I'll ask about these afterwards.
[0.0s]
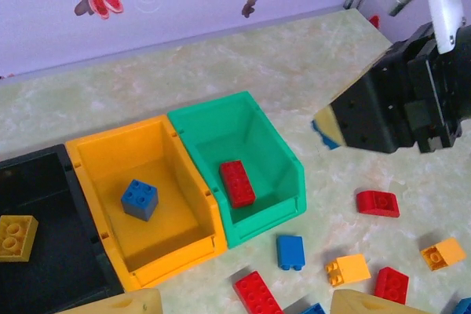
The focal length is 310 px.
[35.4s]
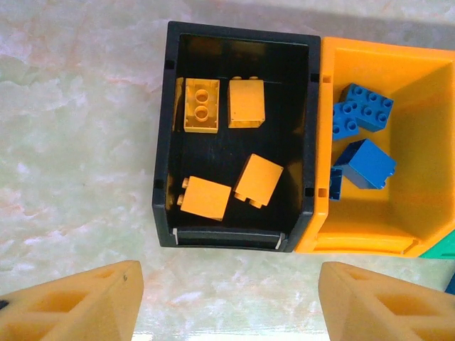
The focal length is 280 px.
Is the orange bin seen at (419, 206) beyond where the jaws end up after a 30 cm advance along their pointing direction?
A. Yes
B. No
B
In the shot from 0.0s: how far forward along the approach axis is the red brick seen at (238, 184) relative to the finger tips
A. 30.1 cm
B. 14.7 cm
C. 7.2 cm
A
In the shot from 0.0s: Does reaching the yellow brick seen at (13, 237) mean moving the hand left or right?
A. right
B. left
B
